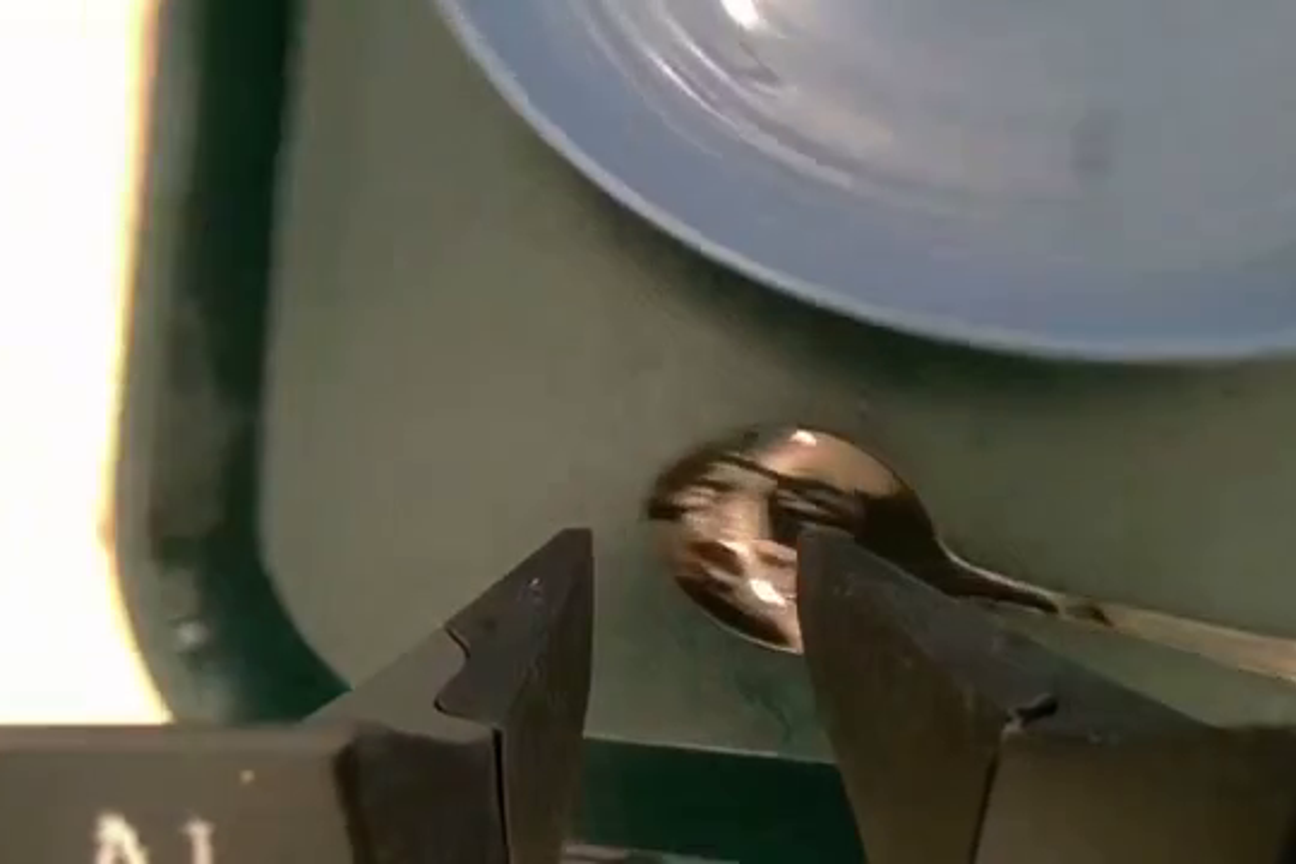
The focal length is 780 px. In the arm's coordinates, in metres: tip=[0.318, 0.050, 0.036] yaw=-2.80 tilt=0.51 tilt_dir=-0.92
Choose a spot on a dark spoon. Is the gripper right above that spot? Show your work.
Dark spoon: at (757, 517)
Where the gripper would land: (721, 565)
Error right in the picture ≈ 0.007 m
Error up in the picture ≈ 0.010 m
Picture right, in the arm's axes = (cos(yaw), sin(yaw)) = (cos(-2.80), sin(-2.80)) = (-0.942, -0.335)
Picture up, in the arm's axes = (-sin(yaw), cos(yaw)) = (0.335, -0.942)
Move = error right · picture right + error up · picture up = 0.007 · (-0.942, -0.335) + 0.010 · (0.335, -0.942) = (-0.003, -0.012) m
New position = tip + move = (0.318, 0.050) + (-0.003, -0.012) = (0.315, 0.038) m
Length of the move = √((-0.003)² + (-0.012)²) = 0.012 m
Lined up (within 0.02 m)? 0.012 < 0.02, so yes
